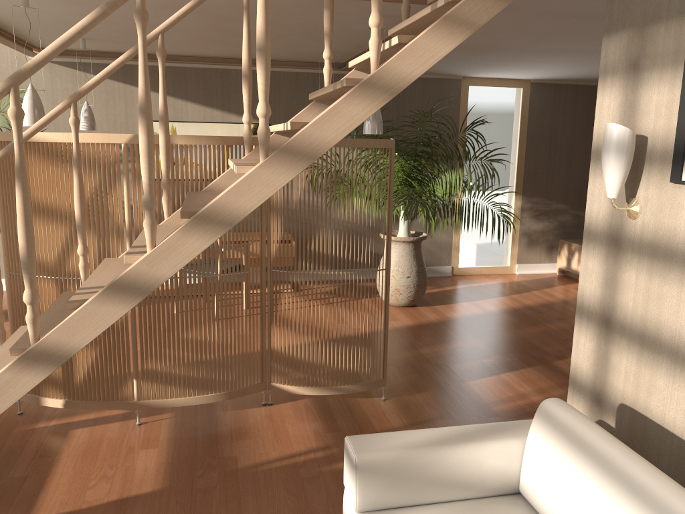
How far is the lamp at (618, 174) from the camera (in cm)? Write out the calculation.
Endpoints: (620, 124), (627, 216)
Real span ≈ 34.1 cm
Span in pixels = √((627 − 620)² + (216 − 124)²) = 92 px
Focal length ≈ 590 px
Depth = focal length × real span ÷ span in pixels = 590 × 34.1 ÷ 92 = 218.7 cm
